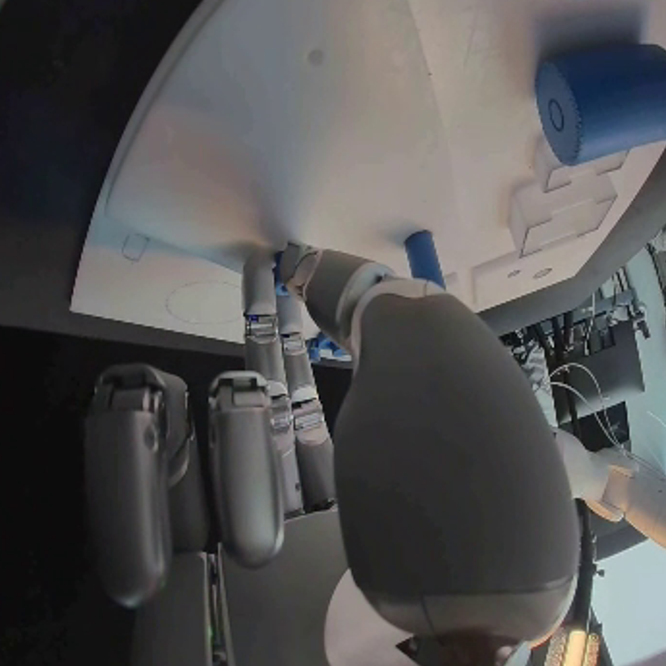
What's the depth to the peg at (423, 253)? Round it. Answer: approx. 0.13 m
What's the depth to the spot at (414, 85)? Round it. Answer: approx. 0.07 m
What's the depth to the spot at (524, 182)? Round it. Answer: approx. 0.12 m
